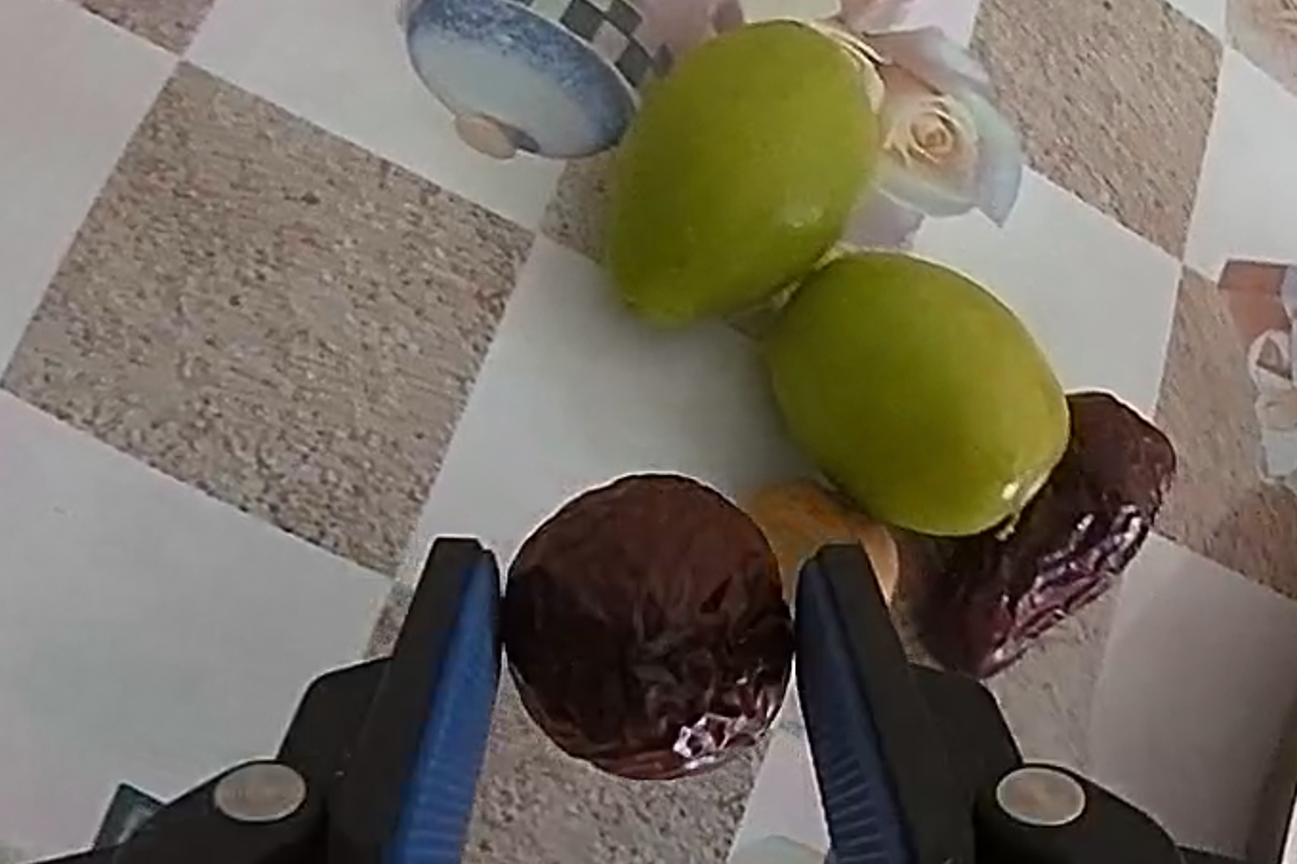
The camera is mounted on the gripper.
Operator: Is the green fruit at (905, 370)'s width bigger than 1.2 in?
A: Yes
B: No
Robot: A
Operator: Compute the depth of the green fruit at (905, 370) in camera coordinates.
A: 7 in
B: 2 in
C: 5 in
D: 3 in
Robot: A
